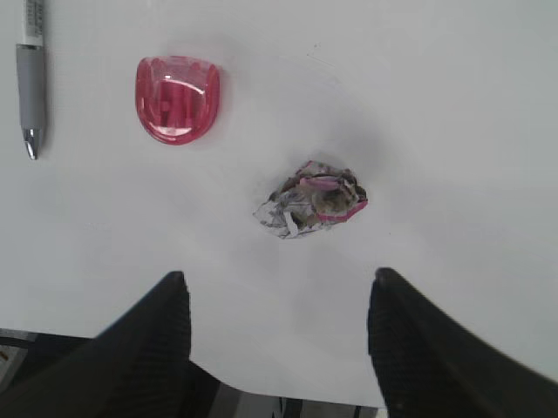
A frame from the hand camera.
### For the slowest grab of the glossy translucent pink plastic sharpener at <176, 97>, should the gripper parked at the right or left edge of the picture be used?
Right.

### Seen from the camera, is the motion left or right when the hand shifts sideways from where the crumpled printed-paper wad at <311, 198> is to where the glossy translucent pink plastic sharpener at <176, 97> is?
Left.

### Measuring distance in pixels from the image's bottom edge, which of the glossy translucent pink plastic sharpener at <176, 97> or the crumpled printed-paper wad at <311, 198> is closer?
The crumpled printed-paper wad.

